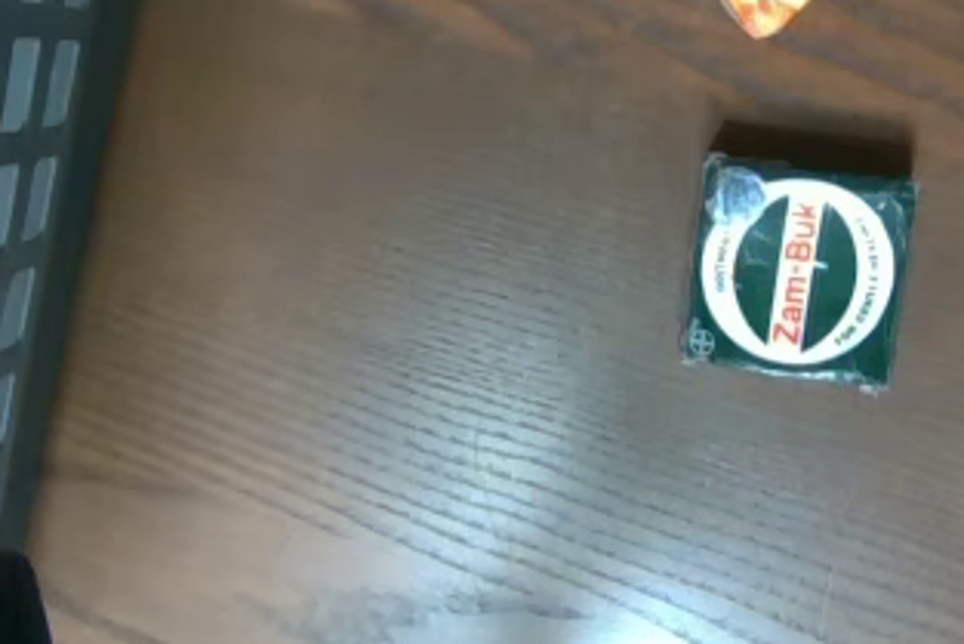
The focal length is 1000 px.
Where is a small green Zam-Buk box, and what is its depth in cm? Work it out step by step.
Location: (805, 229)
Edge pixels: (697, 258), (904, 288)
Apparent size = √((904 − 697)² + (288 − 258)²) = 209 px
Physical size ≈ 6.0 cm
Distance = focal length × physical size / apparent size = 1000 × 6.0 / 209 = 28.7 cm
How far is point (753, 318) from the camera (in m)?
0.301
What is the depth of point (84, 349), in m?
0.369
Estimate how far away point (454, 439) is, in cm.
34.9
